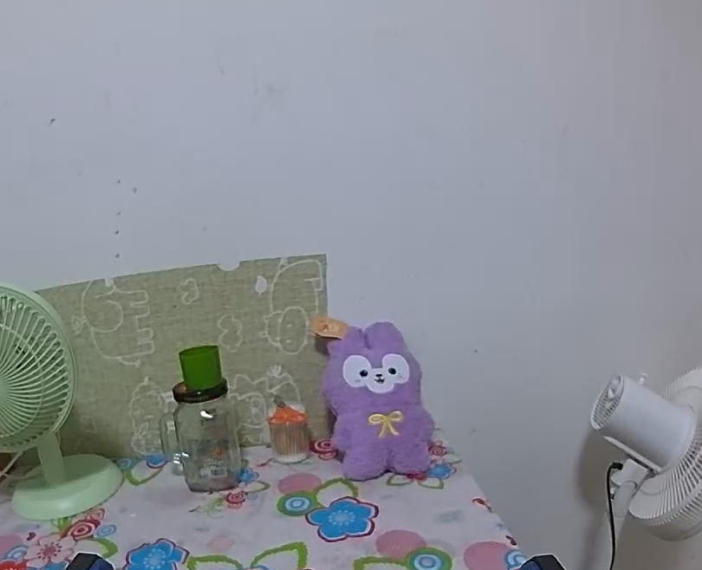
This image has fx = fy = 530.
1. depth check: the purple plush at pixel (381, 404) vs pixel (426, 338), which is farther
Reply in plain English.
Of the purple plush at pixel (381, 404) and pixel (426, 338), the more distant from the viewpoint is pixel (426, 338).
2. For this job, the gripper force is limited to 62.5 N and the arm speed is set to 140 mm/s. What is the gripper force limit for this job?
62.5 N
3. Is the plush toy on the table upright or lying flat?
Upright
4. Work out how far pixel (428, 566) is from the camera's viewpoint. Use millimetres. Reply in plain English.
The z-distance from the camera to pixel (428, 566) is 473 millimetres.
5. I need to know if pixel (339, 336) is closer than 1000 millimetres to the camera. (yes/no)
Yes
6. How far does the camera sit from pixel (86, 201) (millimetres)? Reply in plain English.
The camera sees pixel (86, 201) at a depth of 718 millimetres.
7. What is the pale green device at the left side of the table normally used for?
Circulating air for cooling
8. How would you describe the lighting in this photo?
Dim and fairly even
